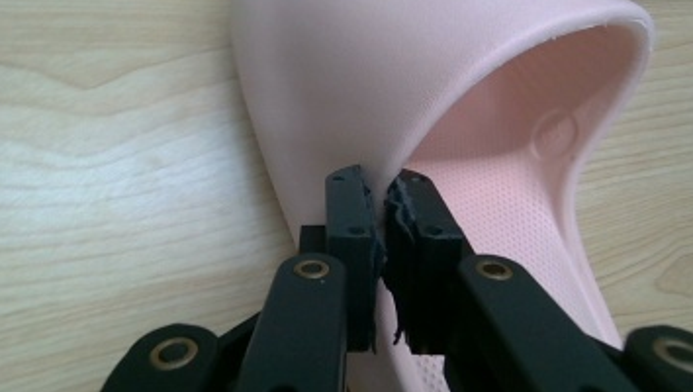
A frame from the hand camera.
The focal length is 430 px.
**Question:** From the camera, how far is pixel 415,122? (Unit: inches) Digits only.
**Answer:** 3.8

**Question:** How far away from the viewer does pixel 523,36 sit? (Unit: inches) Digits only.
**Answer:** 3.6

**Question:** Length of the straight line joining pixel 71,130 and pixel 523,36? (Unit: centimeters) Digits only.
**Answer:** 14.1

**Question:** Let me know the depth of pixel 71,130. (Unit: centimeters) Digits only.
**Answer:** 14.1

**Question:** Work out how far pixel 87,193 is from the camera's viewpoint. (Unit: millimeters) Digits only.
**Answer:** 138

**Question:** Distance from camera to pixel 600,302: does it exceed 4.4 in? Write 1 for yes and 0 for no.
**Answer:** 1

